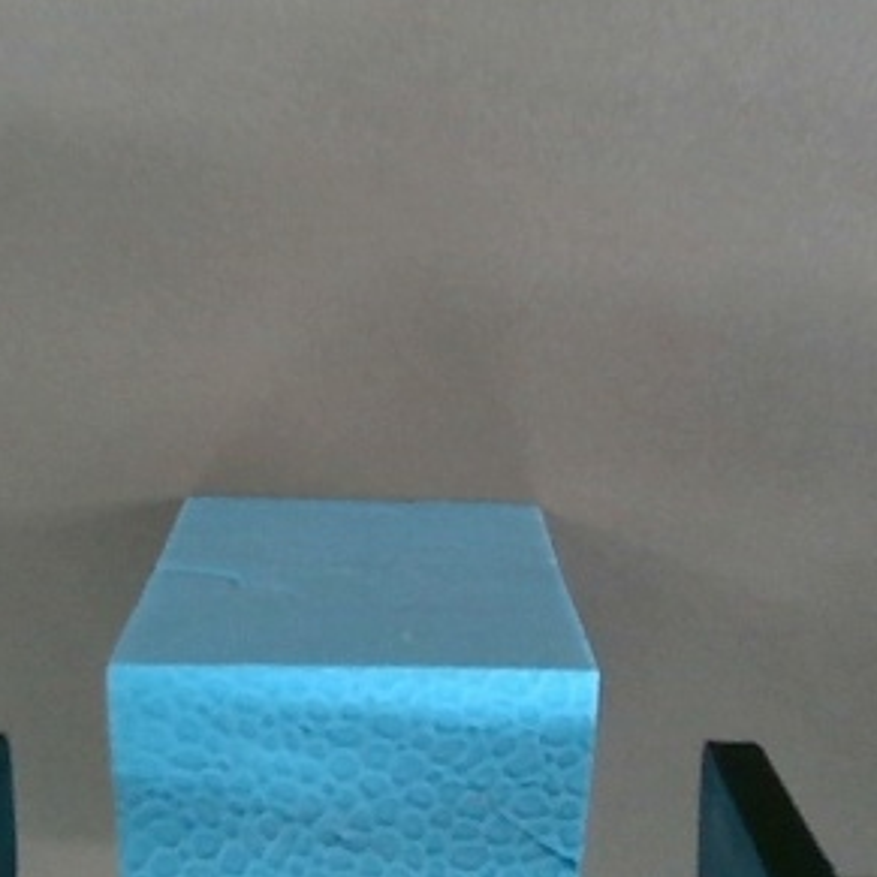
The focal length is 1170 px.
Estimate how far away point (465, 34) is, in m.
0.179
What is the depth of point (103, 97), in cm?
18.0
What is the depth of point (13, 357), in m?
0.190
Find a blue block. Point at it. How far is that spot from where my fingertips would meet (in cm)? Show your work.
Where the fingertips would meet: at (355, 806), depth: about 16.4 cm
Blue block: at (357, 806), depth: about 13.8 cm
Forward = object depth - fingertip depth = 13.8 - 16.4 = -2.6 cm
Right of the fingertips: about 0.2 cm
Down from the fingertips: about -1.0 cm
Straight-line distance = sqrt(forward^2 + right^2 + down^2) = sqrt((-2.6)^2 + 0.2^2 + (-1.0)^2) = 2.8 cm
